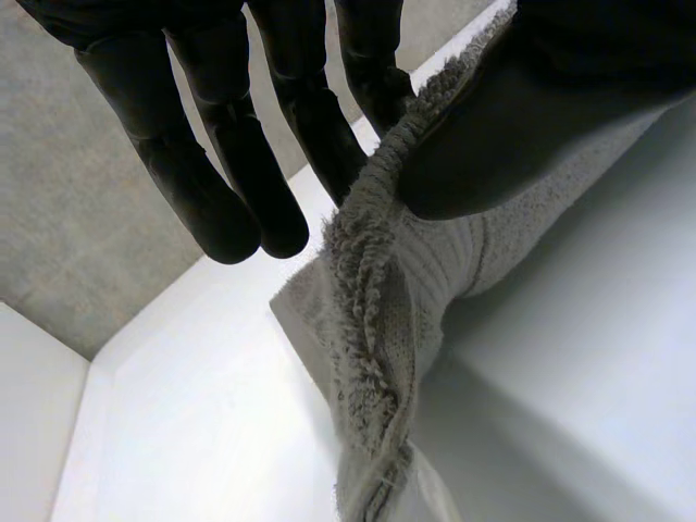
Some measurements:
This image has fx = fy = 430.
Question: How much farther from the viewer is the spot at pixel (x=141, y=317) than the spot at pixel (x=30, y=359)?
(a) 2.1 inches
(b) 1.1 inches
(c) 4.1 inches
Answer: c

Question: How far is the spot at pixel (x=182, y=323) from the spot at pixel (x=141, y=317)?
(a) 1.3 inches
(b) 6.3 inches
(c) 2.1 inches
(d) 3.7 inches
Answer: b

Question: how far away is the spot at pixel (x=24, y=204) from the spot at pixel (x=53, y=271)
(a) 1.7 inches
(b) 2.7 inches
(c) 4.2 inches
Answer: c

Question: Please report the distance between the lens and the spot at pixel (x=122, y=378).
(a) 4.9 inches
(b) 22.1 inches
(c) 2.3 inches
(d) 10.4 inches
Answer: b

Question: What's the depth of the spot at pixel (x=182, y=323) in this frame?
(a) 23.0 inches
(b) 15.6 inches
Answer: a

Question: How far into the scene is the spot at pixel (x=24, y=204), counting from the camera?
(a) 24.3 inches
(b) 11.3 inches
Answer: a

